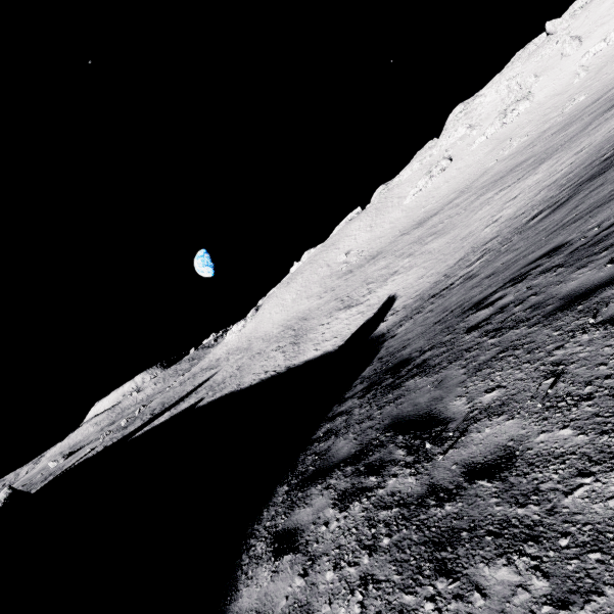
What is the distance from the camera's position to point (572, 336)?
325 centimetres

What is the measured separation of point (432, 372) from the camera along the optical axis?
5.39 m

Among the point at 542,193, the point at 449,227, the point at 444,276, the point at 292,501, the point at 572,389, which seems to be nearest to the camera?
the point at 572,389

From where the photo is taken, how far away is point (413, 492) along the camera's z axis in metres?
2.84

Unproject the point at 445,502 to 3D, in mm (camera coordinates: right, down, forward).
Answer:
(1056, 1476, 2493)

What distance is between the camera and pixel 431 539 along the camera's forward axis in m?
2.27

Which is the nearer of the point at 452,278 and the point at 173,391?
the point at 452,278

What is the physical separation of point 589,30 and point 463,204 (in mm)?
43014

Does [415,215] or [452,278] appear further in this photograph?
[415,215]

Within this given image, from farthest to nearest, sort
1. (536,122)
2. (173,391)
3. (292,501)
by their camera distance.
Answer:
(173,391) → (536,122) → (292,501)

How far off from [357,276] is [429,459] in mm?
52220

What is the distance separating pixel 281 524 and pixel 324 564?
1.36m

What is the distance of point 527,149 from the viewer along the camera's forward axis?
143ft

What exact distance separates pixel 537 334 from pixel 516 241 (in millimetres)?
11697

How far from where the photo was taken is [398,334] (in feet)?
54.0

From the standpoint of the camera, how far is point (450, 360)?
5344mm

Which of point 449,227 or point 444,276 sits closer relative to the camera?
point 444,276

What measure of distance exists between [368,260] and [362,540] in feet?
197

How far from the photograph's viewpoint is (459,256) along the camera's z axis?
25600 millimetres

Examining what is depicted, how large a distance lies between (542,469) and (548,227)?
11.5 m

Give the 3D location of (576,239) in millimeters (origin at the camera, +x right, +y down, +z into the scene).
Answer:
(5499, -1379, 6566)

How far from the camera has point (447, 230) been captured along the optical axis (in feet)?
121

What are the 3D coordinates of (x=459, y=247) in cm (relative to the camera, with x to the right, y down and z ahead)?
(1326, -518, 2816)
